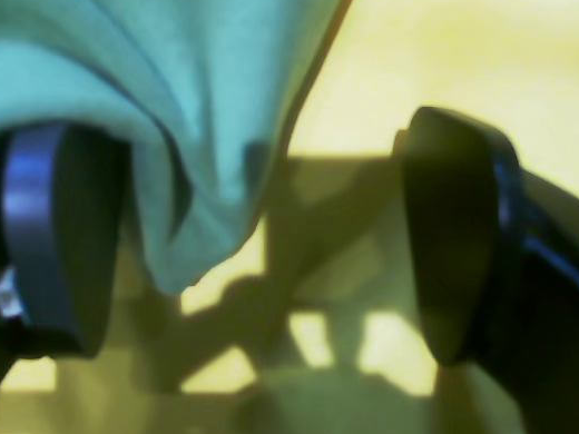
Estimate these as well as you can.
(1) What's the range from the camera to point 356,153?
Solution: About 15.2 centimetres.
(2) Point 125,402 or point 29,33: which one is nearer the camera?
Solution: Point 29,33.
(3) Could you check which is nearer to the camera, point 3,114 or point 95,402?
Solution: Point 3,114.
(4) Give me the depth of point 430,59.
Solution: About 14.9 centimetres.
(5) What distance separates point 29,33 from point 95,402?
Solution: About 10.5 centimetres.
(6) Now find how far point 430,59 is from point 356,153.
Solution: About 2.9 centimetres.
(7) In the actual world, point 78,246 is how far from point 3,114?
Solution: About 2.2 centimetres.
